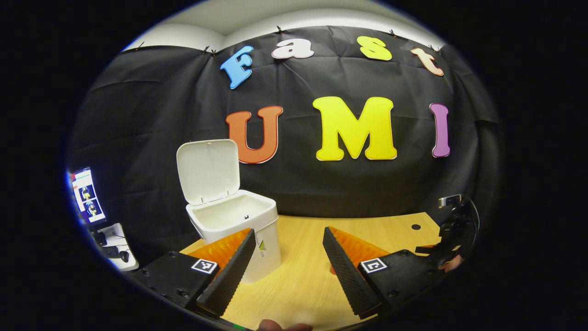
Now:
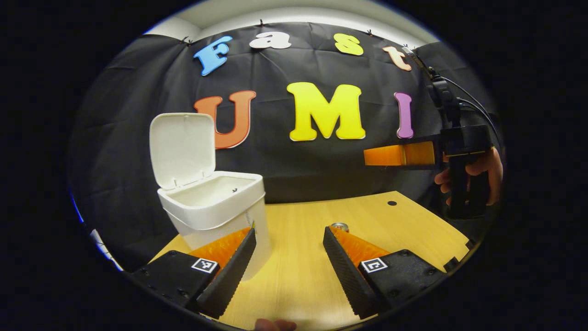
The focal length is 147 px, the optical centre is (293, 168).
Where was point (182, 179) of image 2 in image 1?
[208, 197]
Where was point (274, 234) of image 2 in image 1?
[290, 248]
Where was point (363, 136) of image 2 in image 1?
[394, 156]
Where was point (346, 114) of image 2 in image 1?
[376, 131]
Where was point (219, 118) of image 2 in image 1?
[249, 133]
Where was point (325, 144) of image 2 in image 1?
[354, 164]
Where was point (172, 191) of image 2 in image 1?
[199, 206]
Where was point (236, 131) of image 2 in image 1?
[265, 147]
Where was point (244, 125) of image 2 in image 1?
[273, 141]
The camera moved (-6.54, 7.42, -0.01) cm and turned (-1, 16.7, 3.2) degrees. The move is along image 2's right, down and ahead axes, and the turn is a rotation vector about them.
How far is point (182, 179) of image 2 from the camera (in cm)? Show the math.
In image 1: (208, 197)
Lens distortion: too large to triangulate
Estimated depth ≈ 28.0 cm
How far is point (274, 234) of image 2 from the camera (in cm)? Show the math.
In image 1: (290, 248)
Lens distortion: too large to triangulate
Estimated depth ≈ 46.4 cm
